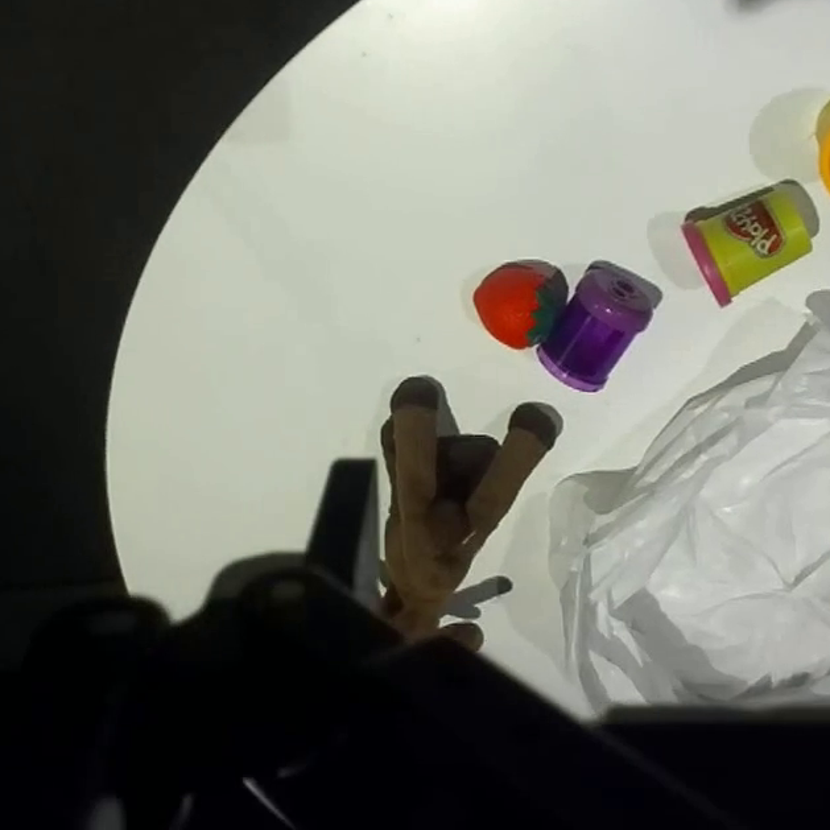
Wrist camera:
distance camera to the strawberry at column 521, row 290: 54.8 centimeters
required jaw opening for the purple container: 4.1 centimeters
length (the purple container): 7.4 centimeters
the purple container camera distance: 53.5 centimeters
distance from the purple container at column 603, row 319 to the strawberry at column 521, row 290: 4.9 centimeters
